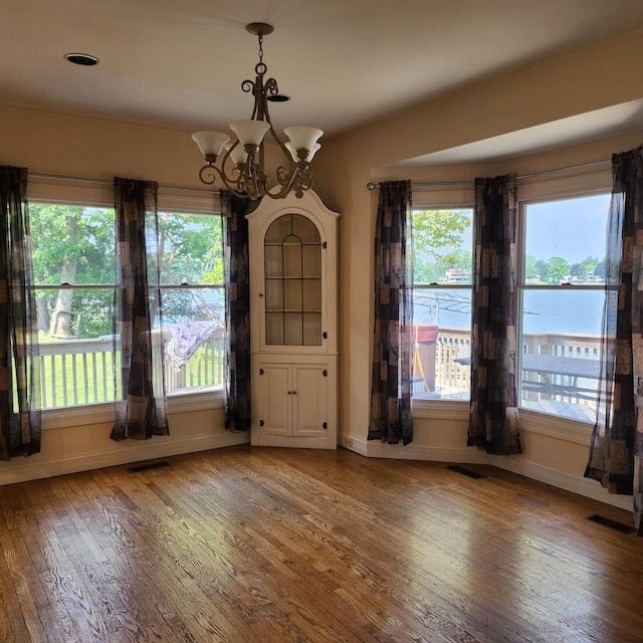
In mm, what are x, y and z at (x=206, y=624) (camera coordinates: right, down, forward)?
(-495, 1303, 2414)

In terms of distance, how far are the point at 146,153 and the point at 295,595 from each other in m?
3.53

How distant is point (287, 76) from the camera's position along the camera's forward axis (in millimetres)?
3398

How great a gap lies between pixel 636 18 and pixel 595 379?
2.22 meters

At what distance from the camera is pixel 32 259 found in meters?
4.12

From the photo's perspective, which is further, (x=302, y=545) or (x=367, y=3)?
(x=302, y=545)

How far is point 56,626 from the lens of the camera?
241cm

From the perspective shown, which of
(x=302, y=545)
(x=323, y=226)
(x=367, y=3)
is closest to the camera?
(x=367, y=3)

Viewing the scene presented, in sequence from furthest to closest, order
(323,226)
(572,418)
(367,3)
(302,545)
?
(323,226) > (572,418) > (302,545) > (367,3)

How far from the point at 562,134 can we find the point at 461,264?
1.28m

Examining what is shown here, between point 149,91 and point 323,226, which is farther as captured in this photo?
point 323,226

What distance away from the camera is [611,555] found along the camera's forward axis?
3.02 m

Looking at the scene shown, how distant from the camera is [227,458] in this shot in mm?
4750

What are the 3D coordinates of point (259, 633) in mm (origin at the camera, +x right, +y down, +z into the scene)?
(-260, 1311, 2357)

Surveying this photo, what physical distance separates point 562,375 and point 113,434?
11.4 ft

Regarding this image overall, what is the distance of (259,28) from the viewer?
274cm

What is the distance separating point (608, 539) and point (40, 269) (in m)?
4.23

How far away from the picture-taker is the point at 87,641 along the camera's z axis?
2.31m

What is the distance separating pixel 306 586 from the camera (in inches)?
107

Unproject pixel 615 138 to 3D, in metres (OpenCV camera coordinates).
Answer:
(1.87, -1.17, 3.57)

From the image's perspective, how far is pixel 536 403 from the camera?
4238mm

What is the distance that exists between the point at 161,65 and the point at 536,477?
3766 mm

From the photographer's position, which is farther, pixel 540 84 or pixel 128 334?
pixel 128 334
